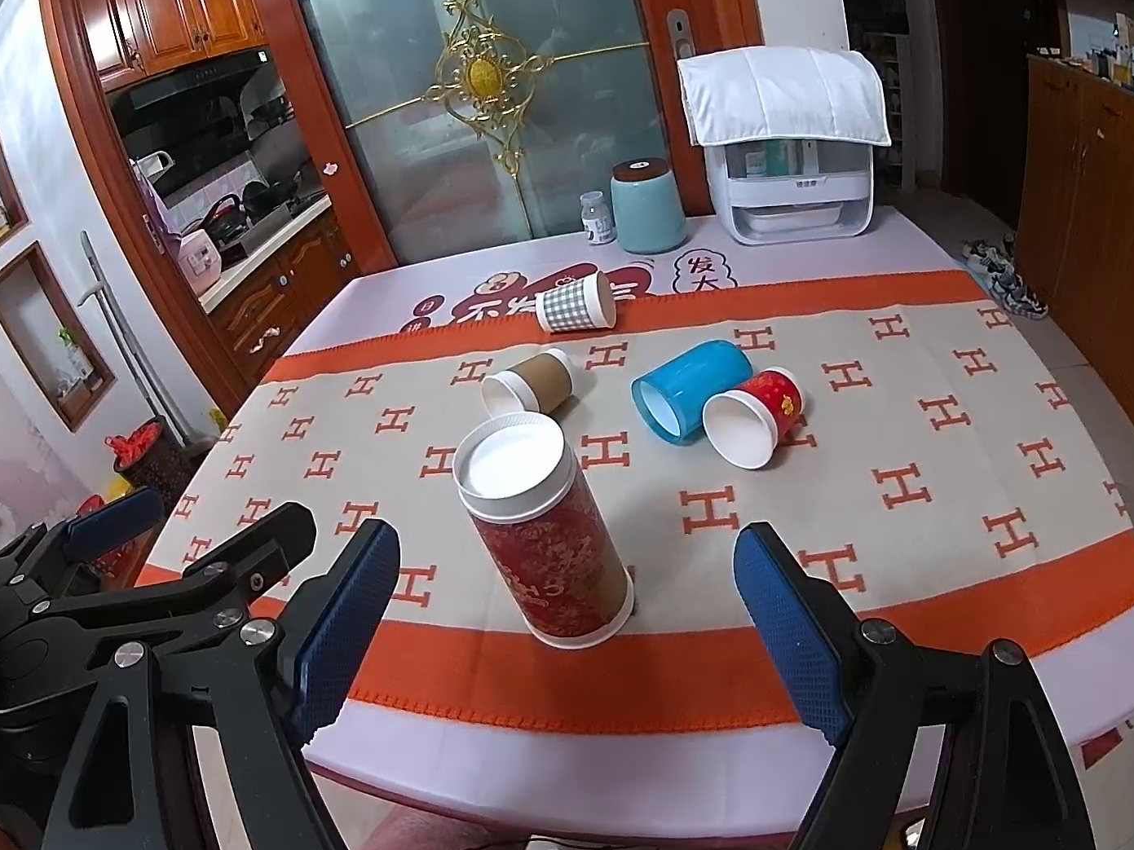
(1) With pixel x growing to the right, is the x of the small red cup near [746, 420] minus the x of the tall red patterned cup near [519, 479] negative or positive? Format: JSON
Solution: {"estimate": "positive"}
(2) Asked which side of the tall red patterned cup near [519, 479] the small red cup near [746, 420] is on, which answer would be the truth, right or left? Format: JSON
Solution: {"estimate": "right"}
